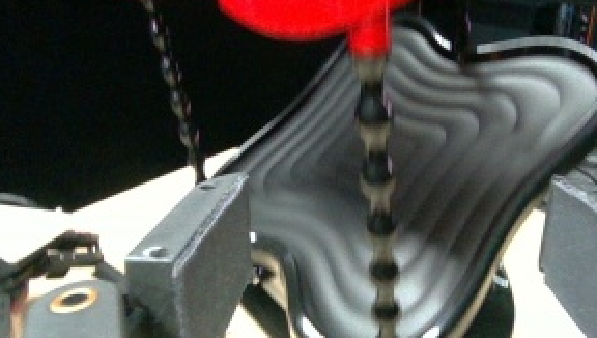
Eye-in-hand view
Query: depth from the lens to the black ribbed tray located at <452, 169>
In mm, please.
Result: The black ribbed tray located at <452, 169> sits about 321 mm away.
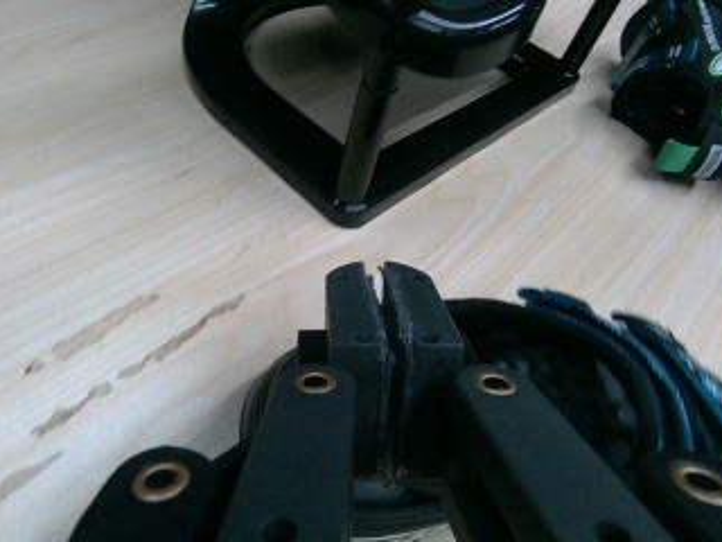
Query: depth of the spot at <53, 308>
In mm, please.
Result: The spot at <53, 308> sits about 196 mm away.
